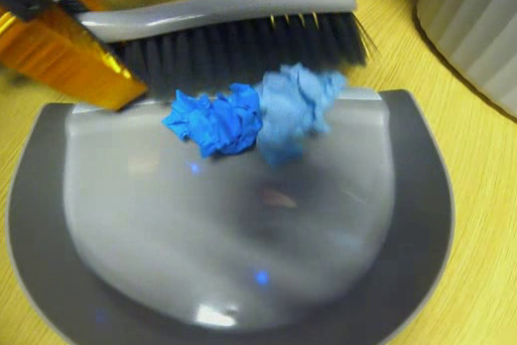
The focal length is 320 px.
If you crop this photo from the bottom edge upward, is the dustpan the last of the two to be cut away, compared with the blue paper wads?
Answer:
no
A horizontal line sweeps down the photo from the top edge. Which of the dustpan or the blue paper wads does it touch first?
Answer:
the blue paper wads
